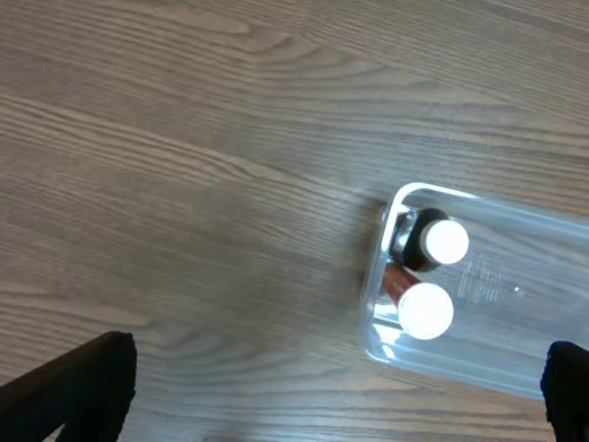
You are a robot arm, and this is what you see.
how much do we shift the wrist sideways to center the fingers on the container at <560, 278>
I need it in inches. Tell me briefly.
Answer:
I'd say 8.5 inches to the right.
How much reach is still needed along the approach axis to get level with the container at <560, 278> in inches? Tell me briefly.
Answer:
Approximately 10.7 inches.
